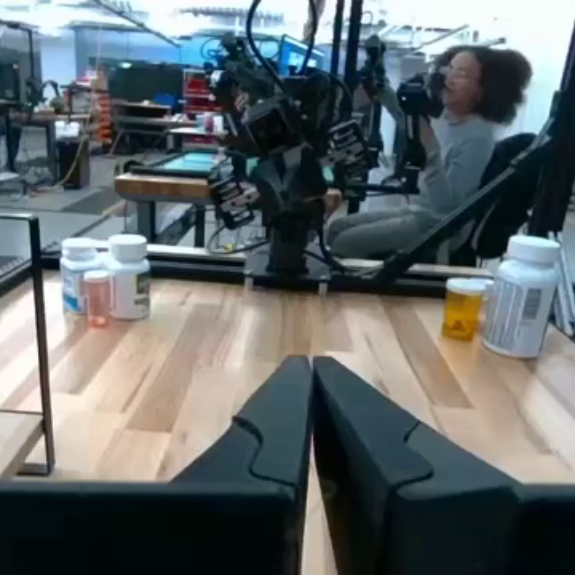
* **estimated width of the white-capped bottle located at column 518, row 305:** 64mm.
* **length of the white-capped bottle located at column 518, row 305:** 138mm.
